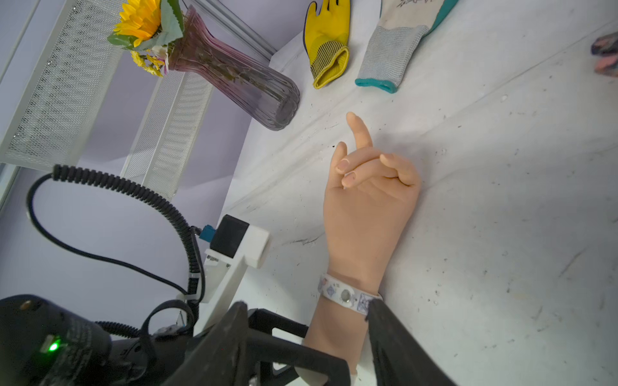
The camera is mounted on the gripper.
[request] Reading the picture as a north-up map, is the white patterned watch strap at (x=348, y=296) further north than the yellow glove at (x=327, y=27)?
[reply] No
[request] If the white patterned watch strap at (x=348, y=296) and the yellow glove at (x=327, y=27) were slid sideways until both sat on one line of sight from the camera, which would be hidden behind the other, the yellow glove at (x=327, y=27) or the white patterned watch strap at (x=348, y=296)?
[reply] The yellow glove
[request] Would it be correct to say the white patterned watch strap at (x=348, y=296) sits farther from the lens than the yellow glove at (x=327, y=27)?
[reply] No
